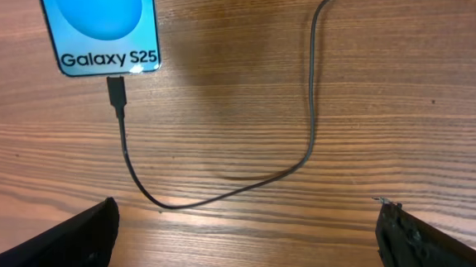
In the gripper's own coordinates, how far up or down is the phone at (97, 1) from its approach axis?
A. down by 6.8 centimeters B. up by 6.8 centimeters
B
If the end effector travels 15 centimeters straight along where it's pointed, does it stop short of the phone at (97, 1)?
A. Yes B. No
B
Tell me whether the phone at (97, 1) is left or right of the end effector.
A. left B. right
A
